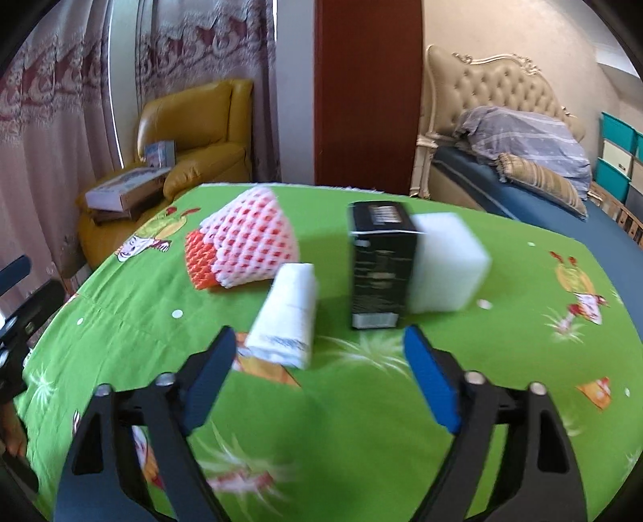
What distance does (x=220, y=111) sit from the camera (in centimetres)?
114.5

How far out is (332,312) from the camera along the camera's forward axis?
19.5cm

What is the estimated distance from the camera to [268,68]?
3.866 ft

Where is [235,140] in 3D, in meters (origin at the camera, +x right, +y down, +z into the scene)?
(-0.496, -0.726, 1.261)

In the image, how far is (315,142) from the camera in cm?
59.9

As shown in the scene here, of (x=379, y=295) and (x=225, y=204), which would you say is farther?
(x=225, y=204)

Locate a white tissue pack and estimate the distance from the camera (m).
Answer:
(287, 321), 0.157 m

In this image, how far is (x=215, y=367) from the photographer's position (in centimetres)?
8.7

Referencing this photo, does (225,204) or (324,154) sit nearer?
(225,204)

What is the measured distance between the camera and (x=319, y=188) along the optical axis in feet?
1.304

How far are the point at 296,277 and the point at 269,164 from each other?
63.14 inches

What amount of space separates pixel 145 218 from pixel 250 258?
95.8cm

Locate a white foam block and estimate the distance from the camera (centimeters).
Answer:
(446, 261), 15.5 centimeters

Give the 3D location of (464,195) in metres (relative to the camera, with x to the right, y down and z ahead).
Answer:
(0.836, -0.402, 1.227)

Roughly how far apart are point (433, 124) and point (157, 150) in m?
1.843

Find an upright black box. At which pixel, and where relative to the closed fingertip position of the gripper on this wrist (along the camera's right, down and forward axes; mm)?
(382, 265), offset (34, -36, 10)

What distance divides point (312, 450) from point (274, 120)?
1.663 m

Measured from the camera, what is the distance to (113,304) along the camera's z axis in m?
0.197

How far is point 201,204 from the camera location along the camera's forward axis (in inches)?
14.63

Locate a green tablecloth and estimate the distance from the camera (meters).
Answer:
(362, 402), 0.137 meters

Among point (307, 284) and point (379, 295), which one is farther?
point (307, 284)
